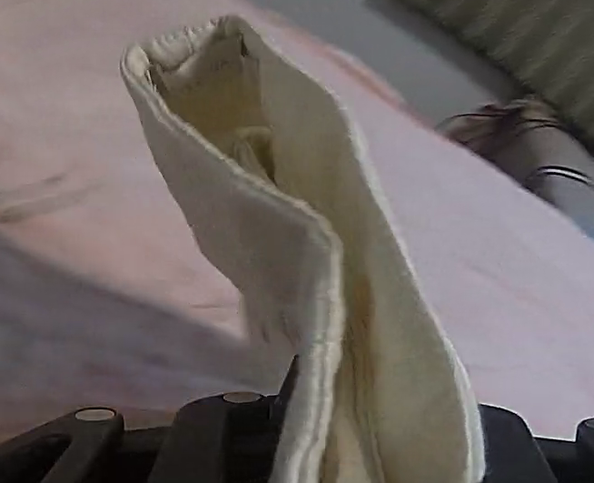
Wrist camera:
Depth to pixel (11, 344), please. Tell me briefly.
Pixel (11, 344) lies at roughly 26.3 cm from the camera.
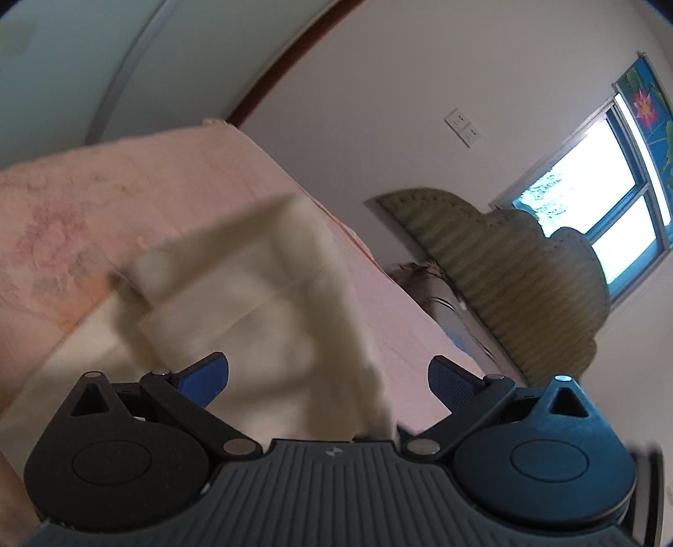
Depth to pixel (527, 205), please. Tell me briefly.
Pixel (527, 205) lies at roughly 131.4 cm from the camera.
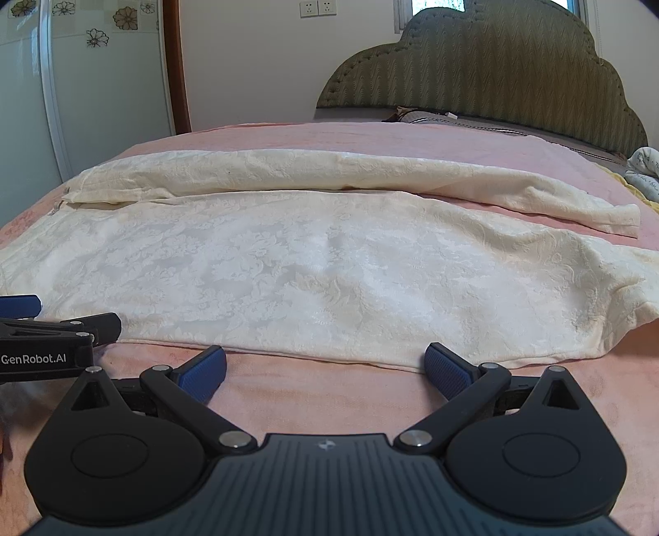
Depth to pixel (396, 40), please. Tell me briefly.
Pixel (396, 40) lies at roughly 108.9 cm from the camera.
